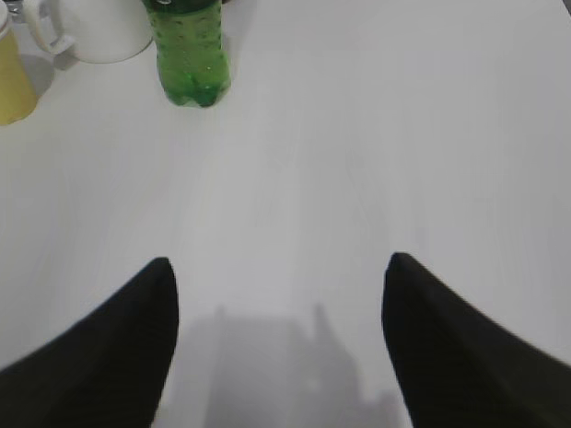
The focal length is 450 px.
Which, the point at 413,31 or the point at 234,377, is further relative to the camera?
the point at 413,31

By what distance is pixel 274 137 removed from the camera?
0.376 meters

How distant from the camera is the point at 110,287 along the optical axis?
30.1cm

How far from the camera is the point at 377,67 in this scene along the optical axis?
428 millimetres

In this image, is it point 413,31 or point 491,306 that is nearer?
point 491,306

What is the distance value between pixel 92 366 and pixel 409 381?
0.068 meters

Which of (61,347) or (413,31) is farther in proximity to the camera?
(413,31)

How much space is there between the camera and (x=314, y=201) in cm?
34.1

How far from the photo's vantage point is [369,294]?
0.983 ft

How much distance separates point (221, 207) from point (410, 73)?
0.746 ft

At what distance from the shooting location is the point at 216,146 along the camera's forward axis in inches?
14.52

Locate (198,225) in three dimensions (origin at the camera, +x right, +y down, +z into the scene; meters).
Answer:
(-0.063, 0.009, 0.327)

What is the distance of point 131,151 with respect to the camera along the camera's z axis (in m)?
0.364

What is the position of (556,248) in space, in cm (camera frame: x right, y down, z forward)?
(19.0, 2.4, 31.9)

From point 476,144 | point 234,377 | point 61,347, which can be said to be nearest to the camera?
point 61,347

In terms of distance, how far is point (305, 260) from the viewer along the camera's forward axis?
1.028 ft

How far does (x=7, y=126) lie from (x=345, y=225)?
289mm

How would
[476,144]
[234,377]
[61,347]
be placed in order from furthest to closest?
[476,144] → [234,377] → [61,347]

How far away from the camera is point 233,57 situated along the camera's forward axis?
43.3 cm

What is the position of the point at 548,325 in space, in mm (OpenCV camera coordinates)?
(166, 70, 289)

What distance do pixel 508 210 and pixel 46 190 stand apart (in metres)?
0.345

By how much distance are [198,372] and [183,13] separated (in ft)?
0.775

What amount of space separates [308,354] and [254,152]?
16.7 cm
